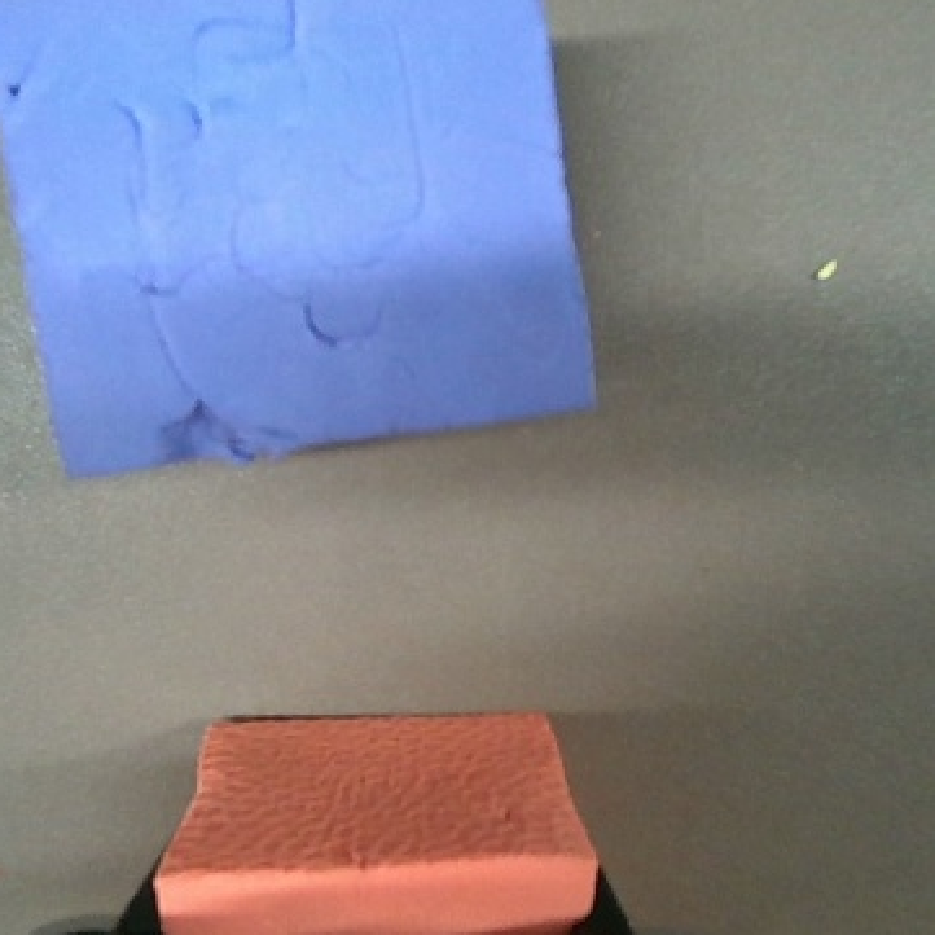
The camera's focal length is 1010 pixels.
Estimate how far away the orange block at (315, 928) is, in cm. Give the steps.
Physical span ~ 5.0 cm
Opposite edges: (164, 928), (568, 928)
Apparent span = 568 - 164 = 404 px
Distance = focal length * physical span / apparent span = 1010 * 5.0 / 404 = 12.5 cm
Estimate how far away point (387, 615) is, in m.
0.173
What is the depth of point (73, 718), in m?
0.175
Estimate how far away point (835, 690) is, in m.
0.175
